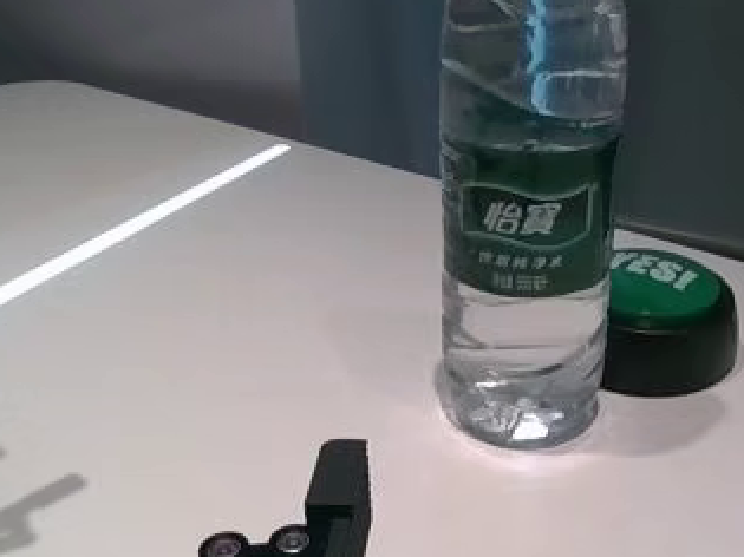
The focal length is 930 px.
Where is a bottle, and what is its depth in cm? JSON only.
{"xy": [530, 156], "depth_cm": 30.3}
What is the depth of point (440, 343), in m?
0.436
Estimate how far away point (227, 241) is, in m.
0.524
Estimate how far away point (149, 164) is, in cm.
62.0
